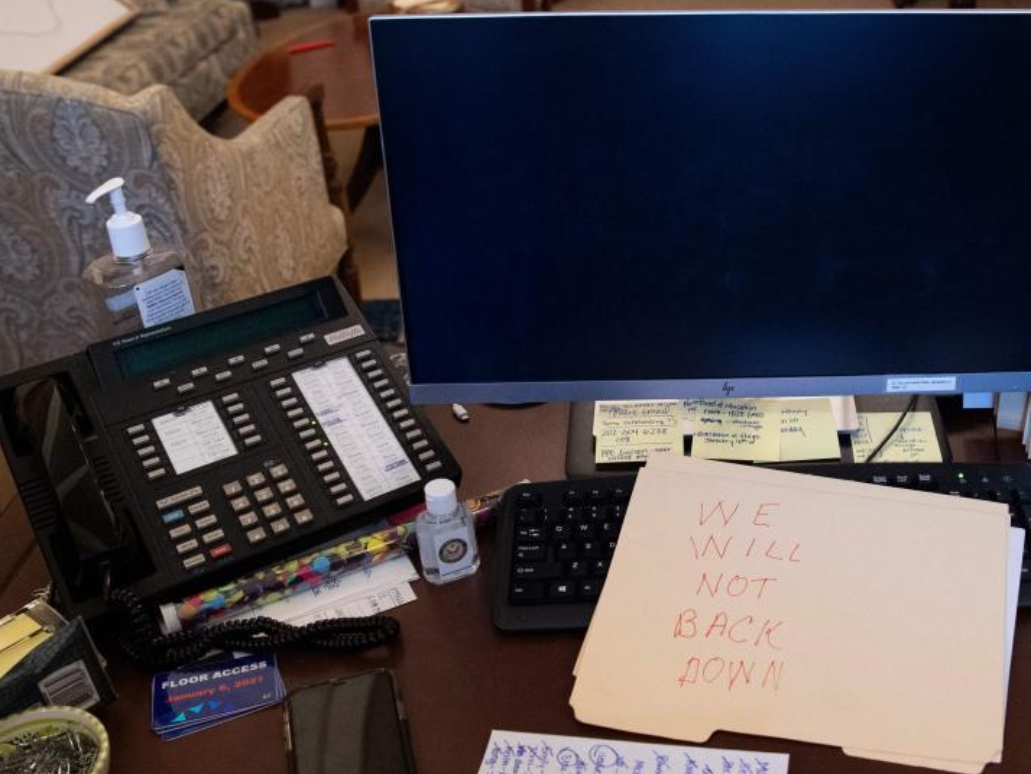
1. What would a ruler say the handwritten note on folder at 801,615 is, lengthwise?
29.1cm.
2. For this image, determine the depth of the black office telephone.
117.1cm.
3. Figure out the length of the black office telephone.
30.5cm.
